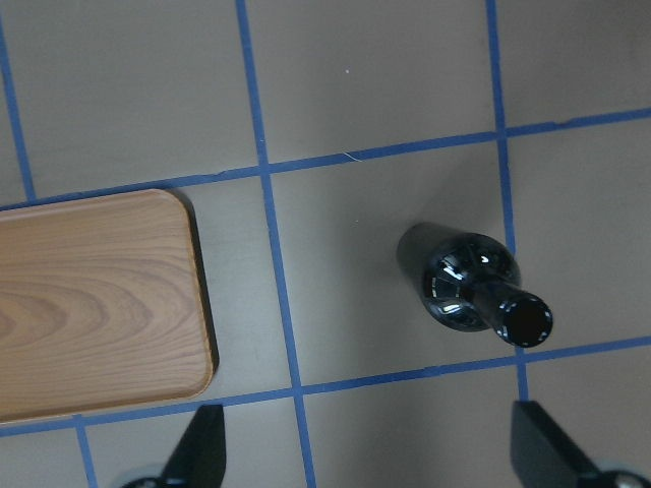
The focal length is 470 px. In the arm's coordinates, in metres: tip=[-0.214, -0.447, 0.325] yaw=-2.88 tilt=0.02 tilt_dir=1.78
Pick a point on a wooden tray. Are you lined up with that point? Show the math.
Wooden tray: pixel (105, 320)
Where the gripper would land: (340, 262)
Error right in the image ≈ -0.250 m
Error up in the image ≈ -0.063 m
Image right, in the arm's axes = (cos(yaw), sin(yaw)) = (cos(-2.88), sin(-2.88)) = (-0.966, -0.259)
Image up, in the arm's axes = (-sin(yaw), cos(yaw)) = (0.259, -0.966)
Move = error right × image right + error up × image up = -0.250 × (-0.966, -0.259) + (-0.063) × (0.259, -0.966) = (0.225, 0.126) m
New position = tip + move = (-0.214, -0.447) + (0.225, 0.126) = (0.011, -0.321) m
Distance to move = √(0.225² + 0.126²) = 0.258 m
Lined up (within 0.02 m)? 0.258 ≥ 0.02, so no
